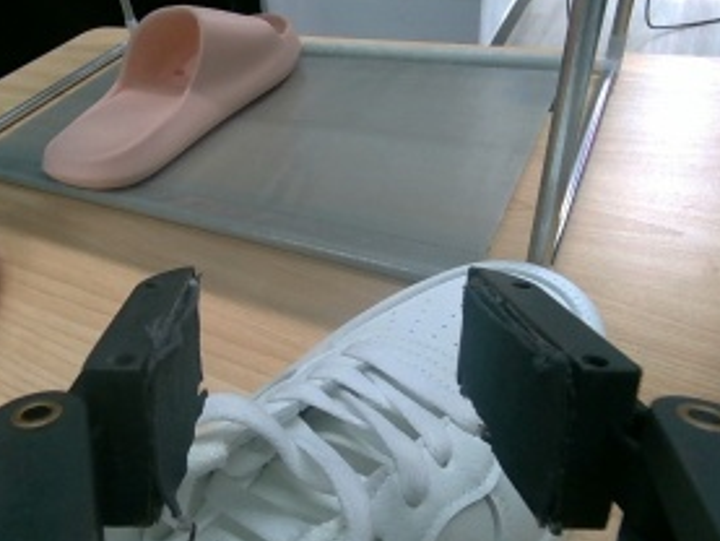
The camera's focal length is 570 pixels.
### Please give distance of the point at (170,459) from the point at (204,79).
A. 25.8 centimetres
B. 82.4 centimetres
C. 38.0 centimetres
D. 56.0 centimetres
C

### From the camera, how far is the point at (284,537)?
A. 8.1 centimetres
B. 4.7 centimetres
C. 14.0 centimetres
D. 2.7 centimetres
C

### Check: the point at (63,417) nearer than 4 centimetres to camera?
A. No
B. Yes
A

